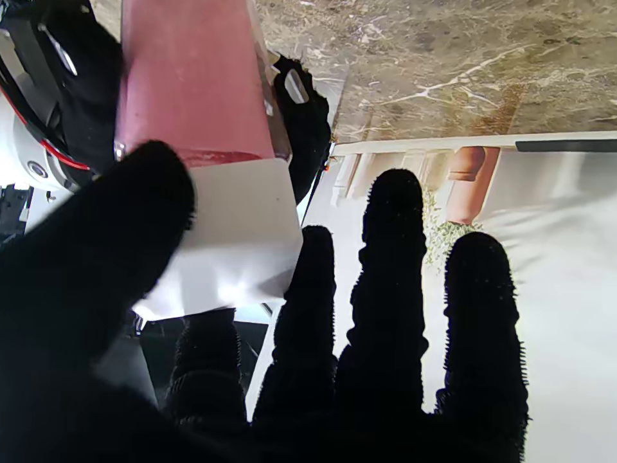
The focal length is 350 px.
Camera-to-surface at (x=604, y=92) range, in millimetres?
398 mm
Is it the surface at (x=504, y=184) or the surface at (x=65, y=165) that's farther from the camera?
the surface at (x=504, y=184)
Of the surface at (x=435, y=107) and the surface at (x=533, y=72), which one is farther from the camera?
the surface at (x=435, y=107)
